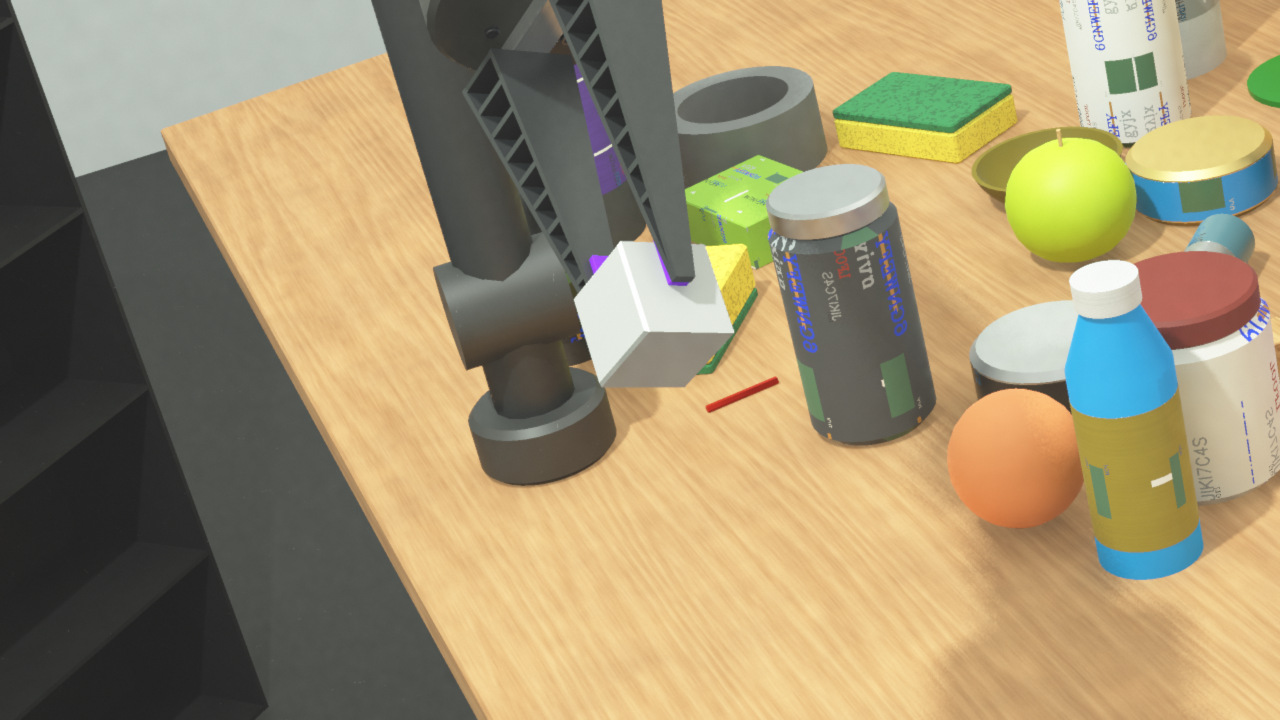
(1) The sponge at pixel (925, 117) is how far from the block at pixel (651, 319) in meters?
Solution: 0.89m
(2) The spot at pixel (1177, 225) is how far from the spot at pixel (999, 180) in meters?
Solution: 0.13m
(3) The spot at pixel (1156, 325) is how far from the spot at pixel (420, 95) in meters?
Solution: 0.40m
